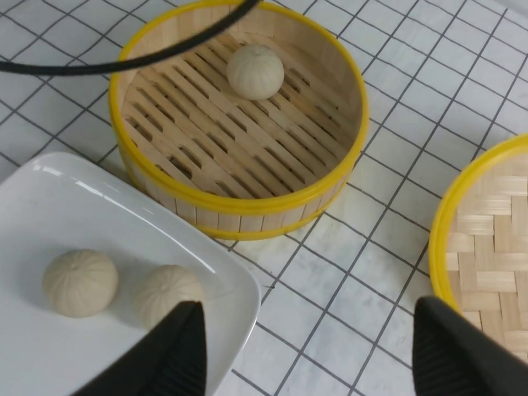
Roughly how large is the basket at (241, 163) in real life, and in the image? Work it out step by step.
Physical size ~ 22.1 cm
Opposite edges: (136, 185), (360, 76)
Size in the image = sqrt((360 - 136)**2 + (185 - 76)**2) = 249 px
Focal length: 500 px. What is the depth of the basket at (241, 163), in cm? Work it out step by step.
Distance from the camera = focal length * physical size / size in the image = 500 * 22.1 / 249 = 44.4 cm
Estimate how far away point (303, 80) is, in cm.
49.1
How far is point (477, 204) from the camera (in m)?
0.42
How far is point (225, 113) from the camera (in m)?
0.46
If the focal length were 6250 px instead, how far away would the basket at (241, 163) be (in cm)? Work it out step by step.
Distance from the camera = focal length * physical size / size in the image = 6250 * 22.1 / 249 = 554.7 cm
